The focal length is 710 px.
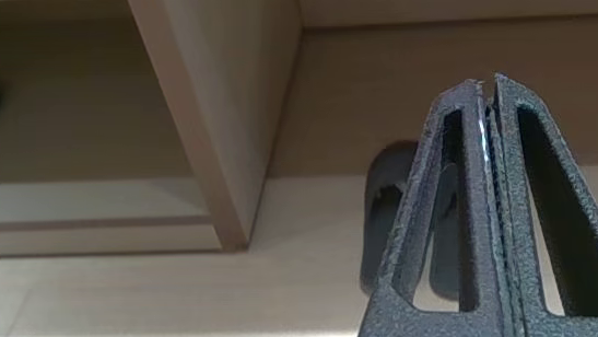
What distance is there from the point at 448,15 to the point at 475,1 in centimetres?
5.5

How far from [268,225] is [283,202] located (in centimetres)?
4.4

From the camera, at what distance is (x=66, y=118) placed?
3.811ft

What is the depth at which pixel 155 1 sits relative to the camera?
73.6 centimetres

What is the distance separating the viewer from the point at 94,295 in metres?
1.011

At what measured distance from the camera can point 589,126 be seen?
1036 millimetres

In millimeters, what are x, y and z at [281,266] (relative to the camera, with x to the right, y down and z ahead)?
(-18, 129, 980)

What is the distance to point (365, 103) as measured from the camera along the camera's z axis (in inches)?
45.91

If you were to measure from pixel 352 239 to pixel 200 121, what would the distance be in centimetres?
27.6

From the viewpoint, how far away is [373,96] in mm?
1175

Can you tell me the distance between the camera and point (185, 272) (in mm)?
1005

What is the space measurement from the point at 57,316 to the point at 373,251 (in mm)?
418

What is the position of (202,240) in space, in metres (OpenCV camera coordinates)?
(-0.122, 0.094, 1.002)

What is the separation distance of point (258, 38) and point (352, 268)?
1.171 feet

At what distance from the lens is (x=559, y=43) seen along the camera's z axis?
46.48 inches

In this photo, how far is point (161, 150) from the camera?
1.072 meters

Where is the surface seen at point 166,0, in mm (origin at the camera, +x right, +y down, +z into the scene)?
(-129, -170, 744)
